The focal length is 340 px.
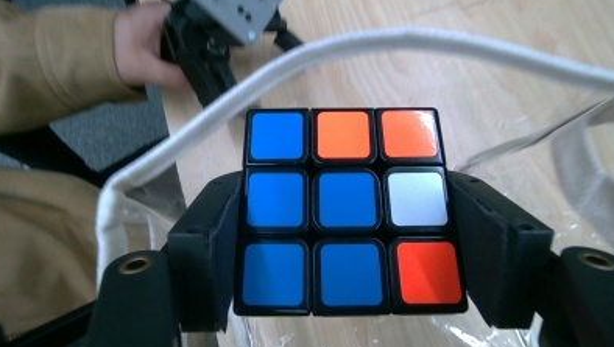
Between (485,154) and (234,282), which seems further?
(485,154)

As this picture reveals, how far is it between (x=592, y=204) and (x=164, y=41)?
1.039 ft

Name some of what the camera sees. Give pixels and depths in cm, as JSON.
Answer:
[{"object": "cube", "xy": [349, 212], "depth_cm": 8.9}]

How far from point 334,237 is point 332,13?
35.0 centimetres

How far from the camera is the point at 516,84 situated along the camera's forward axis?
0.35 metres

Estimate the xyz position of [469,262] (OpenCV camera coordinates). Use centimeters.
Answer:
(3.9, 2.1, 8.1)

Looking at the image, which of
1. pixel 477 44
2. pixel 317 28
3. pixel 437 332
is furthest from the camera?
pixel 317 28

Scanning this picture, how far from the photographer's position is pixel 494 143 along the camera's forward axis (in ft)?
1.11

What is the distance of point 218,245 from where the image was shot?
7.1cm

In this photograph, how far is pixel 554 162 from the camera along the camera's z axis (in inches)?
13.17

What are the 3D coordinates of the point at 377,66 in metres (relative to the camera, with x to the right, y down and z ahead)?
(0.076, -0.115, 0.359)

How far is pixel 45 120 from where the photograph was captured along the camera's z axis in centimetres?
33.7

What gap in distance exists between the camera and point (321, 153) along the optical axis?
94 mm

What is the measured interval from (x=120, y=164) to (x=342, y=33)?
340 mm

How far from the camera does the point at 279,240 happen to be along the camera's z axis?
0.09 m

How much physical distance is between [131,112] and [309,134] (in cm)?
107.5

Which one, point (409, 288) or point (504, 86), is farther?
point (504, 86)

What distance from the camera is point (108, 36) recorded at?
287mm
